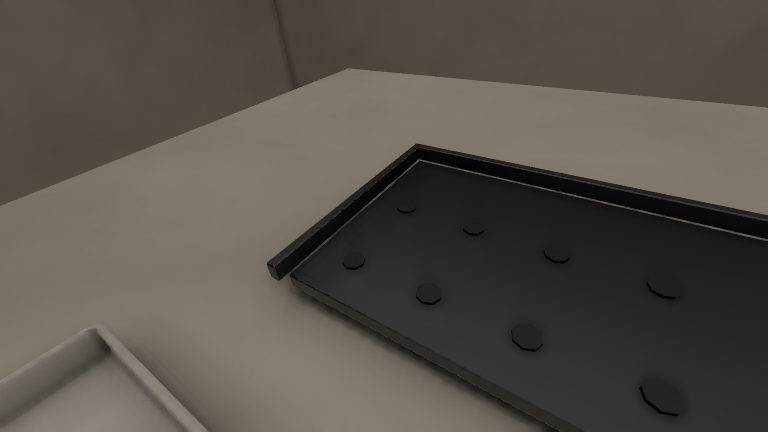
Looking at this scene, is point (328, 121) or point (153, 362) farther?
point (328, 121)

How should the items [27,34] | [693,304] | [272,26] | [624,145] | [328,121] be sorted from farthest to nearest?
[272,26] → [27,34] → [328,121] → [624,145] → [693,304]

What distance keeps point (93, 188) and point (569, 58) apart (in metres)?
1.517

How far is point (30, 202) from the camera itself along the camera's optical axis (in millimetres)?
456

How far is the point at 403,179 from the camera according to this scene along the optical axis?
39.4 cm

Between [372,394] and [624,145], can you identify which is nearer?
[372,394]

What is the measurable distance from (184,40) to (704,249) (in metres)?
2.012

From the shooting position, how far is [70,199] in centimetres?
45.5

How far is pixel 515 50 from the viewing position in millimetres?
1387

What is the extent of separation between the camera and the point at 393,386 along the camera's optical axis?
22.3cm

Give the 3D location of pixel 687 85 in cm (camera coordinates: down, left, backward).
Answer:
(-45.1, -105.0, -115.3)

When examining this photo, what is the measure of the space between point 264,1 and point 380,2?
74.9 cm

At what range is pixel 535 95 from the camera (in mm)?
659

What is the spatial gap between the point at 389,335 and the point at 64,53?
5.779 ft

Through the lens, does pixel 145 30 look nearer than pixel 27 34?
No

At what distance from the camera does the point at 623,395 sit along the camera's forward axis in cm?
18.8

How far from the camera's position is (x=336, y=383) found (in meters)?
0.227

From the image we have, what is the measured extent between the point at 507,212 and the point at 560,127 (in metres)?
0.292

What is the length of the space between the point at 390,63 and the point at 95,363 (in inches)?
69.38

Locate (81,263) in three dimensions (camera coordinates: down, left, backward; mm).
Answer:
(49, 314, -346)

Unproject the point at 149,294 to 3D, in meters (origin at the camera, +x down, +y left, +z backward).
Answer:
(0.072, 0.214, -0.305)

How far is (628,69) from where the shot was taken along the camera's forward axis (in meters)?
1.218

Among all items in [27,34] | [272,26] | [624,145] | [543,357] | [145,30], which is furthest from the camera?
[272,26]
